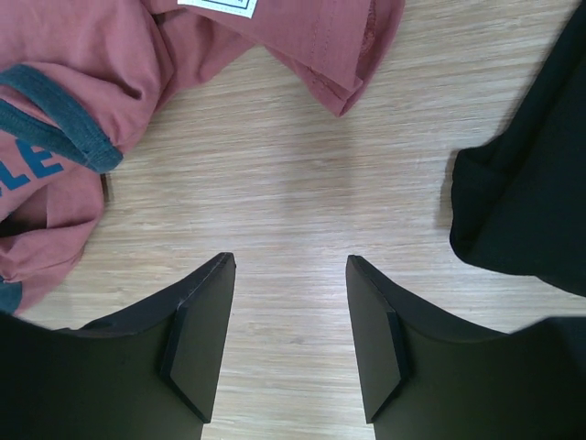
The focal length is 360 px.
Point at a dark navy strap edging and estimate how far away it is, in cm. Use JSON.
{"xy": [80, 141], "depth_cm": 19.3}
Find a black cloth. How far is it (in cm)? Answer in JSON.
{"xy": [519, 185], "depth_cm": 17.1}
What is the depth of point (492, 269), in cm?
17.8
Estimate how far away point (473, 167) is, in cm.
19.0
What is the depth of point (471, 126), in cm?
19.5
